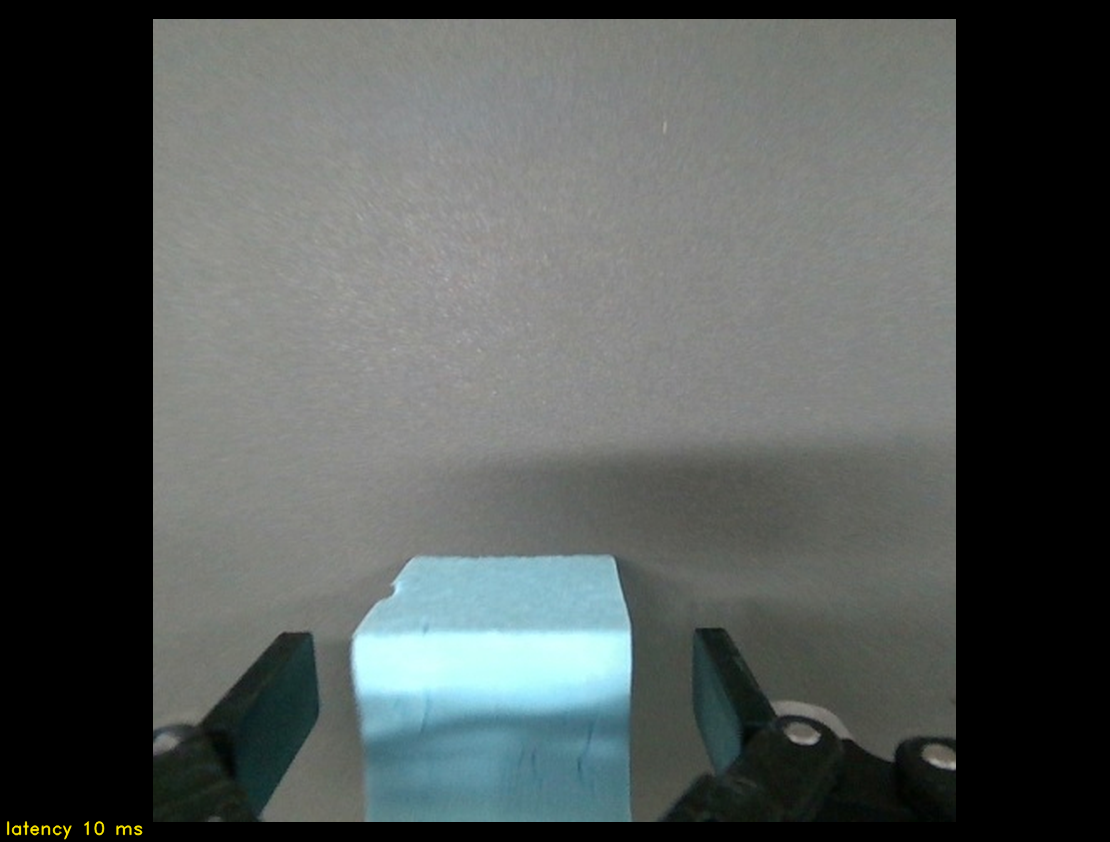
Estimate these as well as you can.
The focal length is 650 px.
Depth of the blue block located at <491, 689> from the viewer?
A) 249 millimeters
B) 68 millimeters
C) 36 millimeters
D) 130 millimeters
D
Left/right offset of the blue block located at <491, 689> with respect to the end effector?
left 1 millimeter
